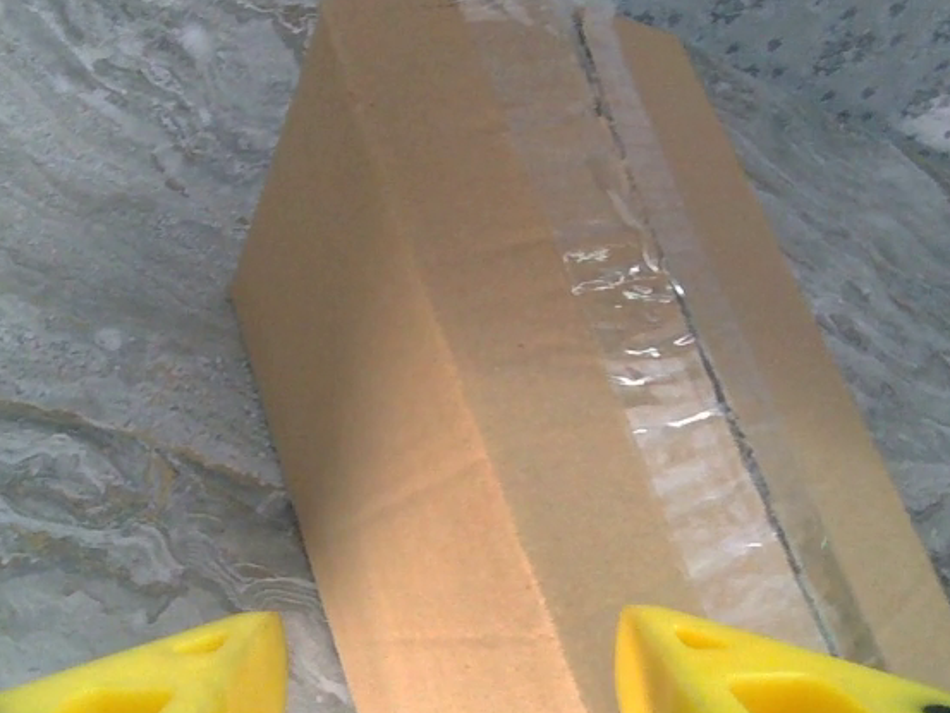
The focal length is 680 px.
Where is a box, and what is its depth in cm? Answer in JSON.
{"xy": [557, 399], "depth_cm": 15.6}
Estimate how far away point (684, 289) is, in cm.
18.4
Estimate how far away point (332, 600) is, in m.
0.27
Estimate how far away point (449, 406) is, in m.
0.16
